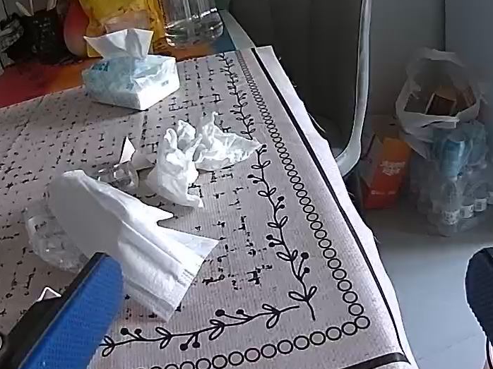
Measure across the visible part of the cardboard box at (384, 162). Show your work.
Actual size ≈ 31.1 cm
Endpoints: (377, 208), (391, 117)
Apparent size = sqrt((391 - 377)^2 + (208 - 117)^2) = 92 px
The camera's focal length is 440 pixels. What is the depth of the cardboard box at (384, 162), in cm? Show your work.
Depth = focal length * actual size / apparent size = 440 * 31.1 / 92 = 148.7 cm
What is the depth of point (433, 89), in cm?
136.3
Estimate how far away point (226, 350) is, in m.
0.257
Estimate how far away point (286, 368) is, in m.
0.242
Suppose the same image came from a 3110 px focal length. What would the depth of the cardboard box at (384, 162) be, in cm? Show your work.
Depth = focal length * actual size / apparent size = 3110 * 31.1 / 92 = 1051.3 cm
